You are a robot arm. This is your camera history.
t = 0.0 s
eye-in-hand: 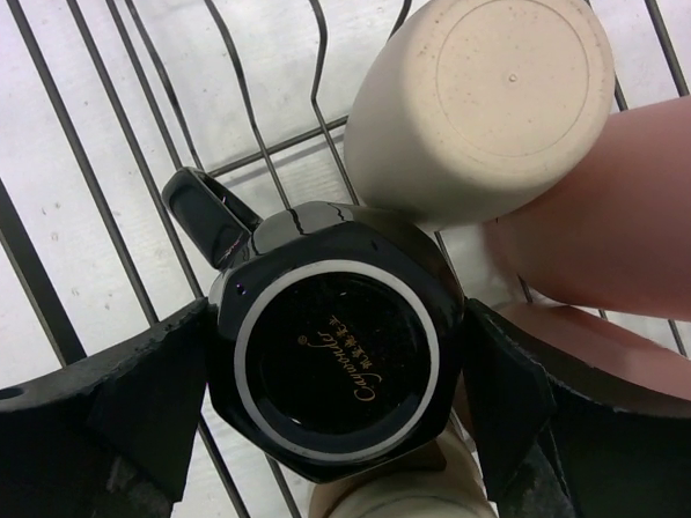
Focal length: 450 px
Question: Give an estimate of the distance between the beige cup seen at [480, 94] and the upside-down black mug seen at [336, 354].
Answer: 7.1 cm

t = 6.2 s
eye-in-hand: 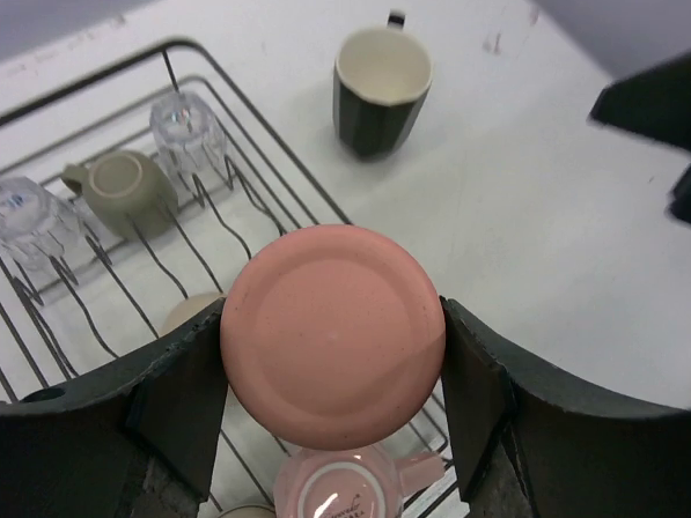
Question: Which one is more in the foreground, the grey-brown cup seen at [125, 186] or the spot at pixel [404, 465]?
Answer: the spot at pixel [404, 465]

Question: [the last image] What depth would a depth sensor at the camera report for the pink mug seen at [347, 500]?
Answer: 24.1 cm

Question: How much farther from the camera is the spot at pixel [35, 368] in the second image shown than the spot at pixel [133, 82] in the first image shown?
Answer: 13.9 cm

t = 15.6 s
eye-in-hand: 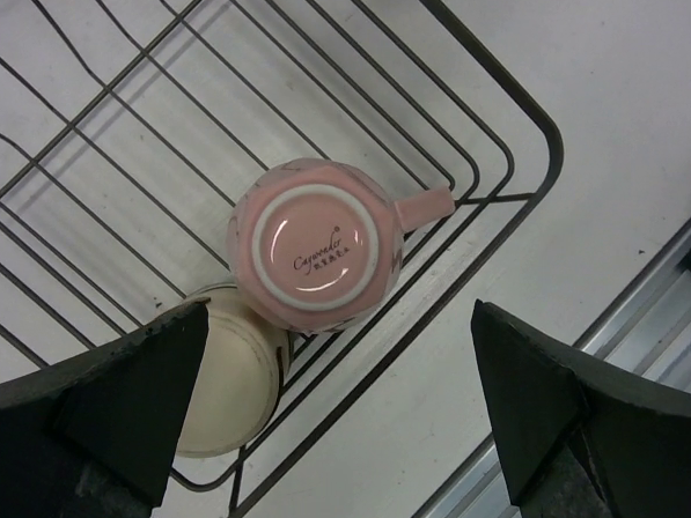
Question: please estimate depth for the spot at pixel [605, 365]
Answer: 9.0 cm

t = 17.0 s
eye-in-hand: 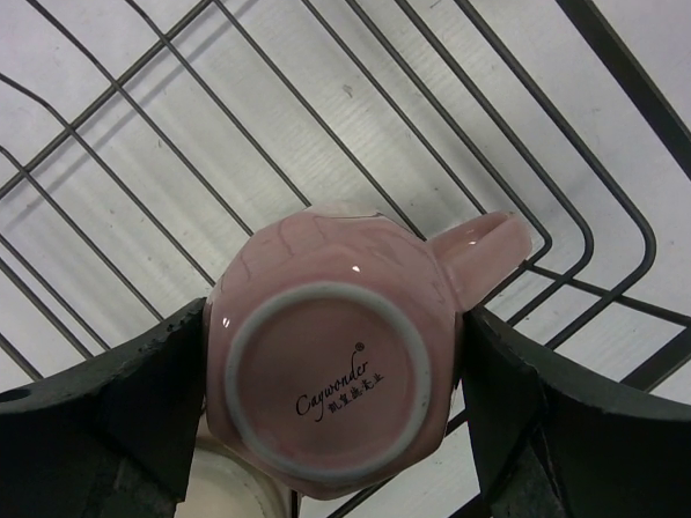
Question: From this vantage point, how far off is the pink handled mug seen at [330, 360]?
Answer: 10.7 cm

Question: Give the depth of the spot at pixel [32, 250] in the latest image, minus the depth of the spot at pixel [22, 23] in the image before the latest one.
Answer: -4.3 cm

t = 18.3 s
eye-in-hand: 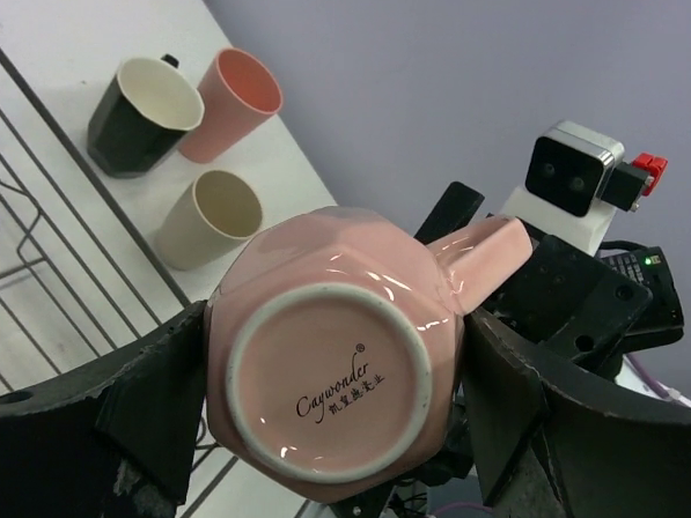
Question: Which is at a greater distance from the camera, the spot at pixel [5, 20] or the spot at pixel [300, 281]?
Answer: the spot at pixel [5, 20]

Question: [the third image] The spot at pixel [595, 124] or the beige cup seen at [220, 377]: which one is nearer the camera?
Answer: the beige cup seen at [220, 377]

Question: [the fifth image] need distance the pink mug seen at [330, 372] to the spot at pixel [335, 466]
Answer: 2.3 cm

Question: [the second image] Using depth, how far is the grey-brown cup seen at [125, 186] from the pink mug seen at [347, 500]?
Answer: 27.5 cm

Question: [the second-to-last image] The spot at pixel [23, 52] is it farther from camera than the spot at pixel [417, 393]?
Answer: yes

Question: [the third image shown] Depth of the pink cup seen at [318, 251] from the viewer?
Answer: 17.0 cm

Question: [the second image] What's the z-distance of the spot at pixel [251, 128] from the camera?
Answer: 46.8 cm

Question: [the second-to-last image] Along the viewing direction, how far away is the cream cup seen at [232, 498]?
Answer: 13.7 cm

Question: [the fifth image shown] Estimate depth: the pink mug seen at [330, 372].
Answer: 10.5 cm

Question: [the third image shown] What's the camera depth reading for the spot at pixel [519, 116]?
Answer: 31.2 cm

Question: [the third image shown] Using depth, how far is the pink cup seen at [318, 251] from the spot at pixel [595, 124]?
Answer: 25.8 cm

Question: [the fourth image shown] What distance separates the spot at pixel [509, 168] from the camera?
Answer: 23.1 cm

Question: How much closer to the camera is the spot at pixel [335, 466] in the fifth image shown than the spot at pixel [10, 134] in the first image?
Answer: 12.9 cm

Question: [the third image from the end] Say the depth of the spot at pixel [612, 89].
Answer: 31.8 cm

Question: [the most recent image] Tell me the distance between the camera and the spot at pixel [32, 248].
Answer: 39.7 cm

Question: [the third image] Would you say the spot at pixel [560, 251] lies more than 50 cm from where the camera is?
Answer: no

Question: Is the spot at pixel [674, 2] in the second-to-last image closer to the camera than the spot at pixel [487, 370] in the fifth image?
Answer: no

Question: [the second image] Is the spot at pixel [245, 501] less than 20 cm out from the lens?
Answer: no

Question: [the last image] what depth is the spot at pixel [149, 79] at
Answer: 44.3 cm

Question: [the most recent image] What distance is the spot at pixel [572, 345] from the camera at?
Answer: 20.8 cm

